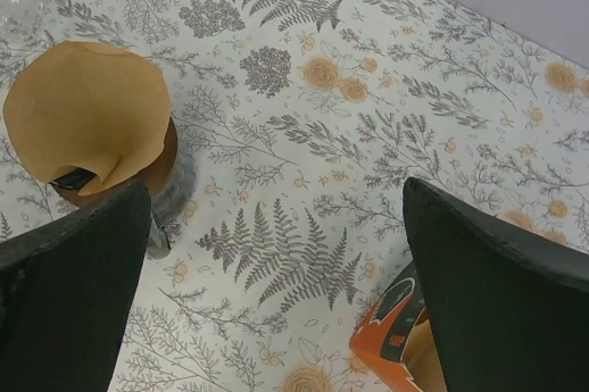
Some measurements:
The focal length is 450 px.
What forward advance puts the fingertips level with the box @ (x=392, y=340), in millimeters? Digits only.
9
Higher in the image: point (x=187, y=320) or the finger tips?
the finger tips
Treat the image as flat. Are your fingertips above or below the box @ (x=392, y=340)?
above
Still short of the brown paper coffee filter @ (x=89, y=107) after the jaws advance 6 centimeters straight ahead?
yes
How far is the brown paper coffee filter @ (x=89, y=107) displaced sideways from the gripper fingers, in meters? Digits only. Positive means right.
-0.13
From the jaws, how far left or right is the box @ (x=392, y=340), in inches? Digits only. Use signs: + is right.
3
